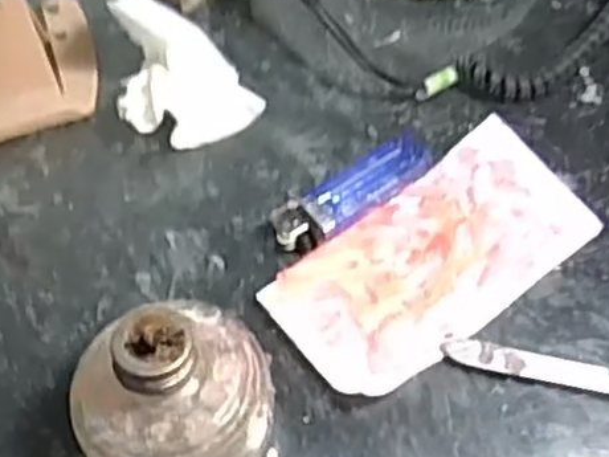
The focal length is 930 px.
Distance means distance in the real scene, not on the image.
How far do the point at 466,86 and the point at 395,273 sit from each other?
0.108 m

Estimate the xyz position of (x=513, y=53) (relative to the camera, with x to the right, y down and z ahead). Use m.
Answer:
(0.108, -0.091, 0.477)

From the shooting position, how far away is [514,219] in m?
0.420

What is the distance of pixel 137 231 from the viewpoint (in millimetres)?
435

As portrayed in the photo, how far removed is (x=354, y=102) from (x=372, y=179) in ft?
0.187

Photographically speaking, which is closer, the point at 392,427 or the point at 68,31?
the point at 392,427

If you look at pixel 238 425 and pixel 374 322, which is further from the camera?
pixel 374 322

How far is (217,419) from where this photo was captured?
33.9cm

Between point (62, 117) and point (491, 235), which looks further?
point (62, 117)

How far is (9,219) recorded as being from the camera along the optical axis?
0.443m

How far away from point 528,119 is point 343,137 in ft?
0.302

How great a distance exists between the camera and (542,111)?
0.455 meters

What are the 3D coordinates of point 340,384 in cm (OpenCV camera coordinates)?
(1.5, 6.4, 38.4)

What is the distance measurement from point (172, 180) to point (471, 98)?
15.3cm

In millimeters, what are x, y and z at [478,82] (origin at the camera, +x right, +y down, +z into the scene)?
(85, -71, 451)

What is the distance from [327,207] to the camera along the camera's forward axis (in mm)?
422

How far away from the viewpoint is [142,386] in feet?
1.056

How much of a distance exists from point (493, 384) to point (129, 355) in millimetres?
155

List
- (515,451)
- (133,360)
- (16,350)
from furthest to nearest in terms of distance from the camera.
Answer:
(16,350) → (515,451) → (133,360)

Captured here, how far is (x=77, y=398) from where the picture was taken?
14.14 inches

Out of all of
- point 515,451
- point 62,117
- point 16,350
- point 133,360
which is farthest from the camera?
point 62,117

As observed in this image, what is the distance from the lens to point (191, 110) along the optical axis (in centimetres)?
44.7

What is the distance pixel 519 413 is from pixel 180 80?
8.61 inches
